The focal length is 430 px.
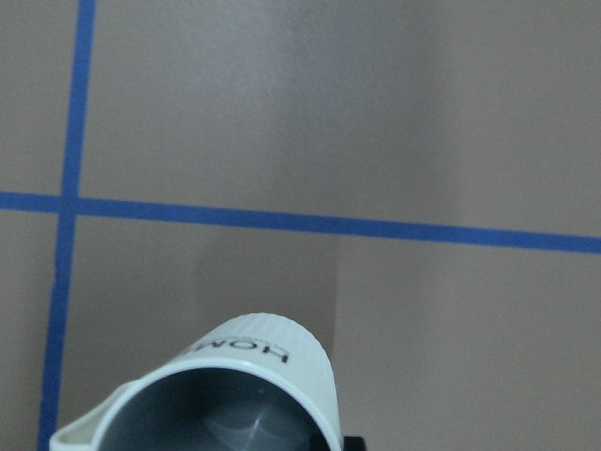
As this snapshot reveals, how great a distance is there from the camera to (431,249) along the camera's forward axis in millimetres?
260

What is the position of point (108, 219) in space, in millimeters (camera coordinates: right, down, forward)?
(-111, -3, 250)

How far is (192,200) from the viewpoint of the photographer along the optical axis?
253 mm

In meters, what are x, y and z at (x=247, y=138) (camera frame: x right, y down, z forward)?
(-0.032, -0.050, 0.256)

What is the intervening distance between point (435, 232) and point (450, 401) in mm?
101

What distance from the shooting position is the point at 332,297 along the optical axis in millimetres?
256

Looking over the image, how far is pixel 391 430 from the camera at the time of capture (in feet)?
0.836

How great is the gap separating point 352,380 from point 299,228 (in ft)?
0.309

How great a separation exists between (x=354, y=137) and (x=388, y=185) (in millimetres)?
35

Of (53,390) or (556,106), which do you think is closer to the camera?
(53,390)

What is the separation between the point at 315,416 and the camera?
141mm

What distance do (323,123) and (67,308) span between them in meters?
0.183

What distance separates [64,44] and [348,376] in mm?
255

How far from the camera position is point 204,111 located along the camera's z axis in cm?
25.6

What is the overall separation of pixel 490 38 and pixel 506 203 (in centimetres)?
10.2

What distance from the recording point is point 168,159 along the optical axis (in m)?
0.254

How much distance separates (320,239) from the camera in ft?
0.842

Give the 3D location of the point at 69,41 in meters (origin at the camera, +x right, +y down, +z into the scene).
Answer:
(-0.136, -0.106, 0.253)

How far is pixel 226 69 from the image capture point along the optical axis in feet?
0.843
